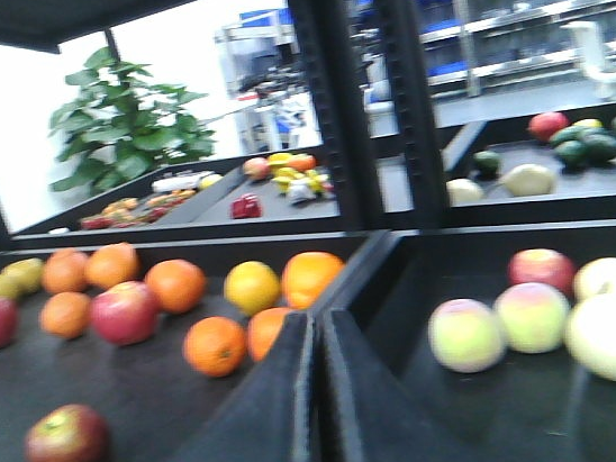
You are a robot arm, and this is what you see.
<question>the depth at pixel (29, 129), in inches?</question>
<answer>114.7 inches</answer>
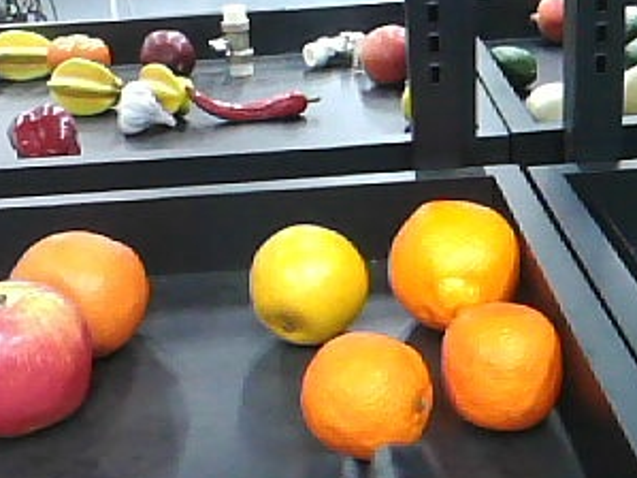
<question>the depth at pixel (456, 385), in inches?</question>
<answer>24.1 inches</answer>
